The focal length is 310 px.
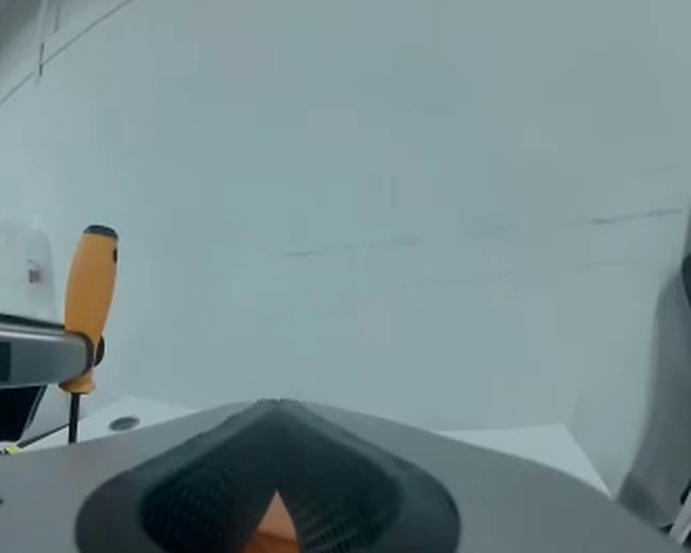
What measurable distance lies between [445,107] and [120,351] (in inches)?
49.13

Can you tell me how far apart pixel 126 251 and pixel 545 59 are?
51.53 inches

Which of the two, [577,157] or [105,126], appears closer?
[577,157]

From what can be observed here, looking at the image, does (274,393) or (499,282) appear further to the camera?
(274,393)

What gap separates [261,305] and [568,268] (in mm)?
743

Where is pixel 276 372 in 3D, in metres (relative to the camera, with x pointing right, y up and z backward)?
(-0.179, -0.260, -0.821)

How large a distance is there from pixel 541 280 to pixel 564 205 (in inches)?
6.88

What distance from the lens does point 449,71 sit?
0.651 metres

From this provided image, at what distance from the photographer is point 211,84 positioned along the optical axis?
0.750 meters

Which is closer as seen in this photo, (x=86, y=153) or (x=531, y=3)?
(x=531, y=3)

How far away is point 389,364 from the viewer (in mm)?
763

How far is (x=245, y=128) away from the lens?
0.751 metres

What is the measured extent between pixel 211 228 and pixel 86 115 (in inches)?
30.10

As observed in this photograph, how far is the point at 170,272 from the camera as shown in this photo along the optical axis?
2.780ft

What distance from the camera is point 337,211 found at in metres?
0.740

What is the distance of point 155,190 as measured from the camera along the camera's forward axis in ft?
2.707

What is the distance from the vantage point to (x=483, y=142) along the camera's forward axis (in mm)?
664

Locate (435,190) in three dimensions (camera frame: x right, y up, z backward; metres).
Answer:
(0.206, 0.189, -0.696)

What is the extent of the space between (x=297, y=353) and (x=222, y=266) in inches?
12.22

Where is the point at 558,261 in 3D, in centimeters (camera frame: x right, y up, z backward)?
(48.3, 2.4, -67.0)

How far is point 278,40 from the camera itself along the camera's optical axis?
2.306ft
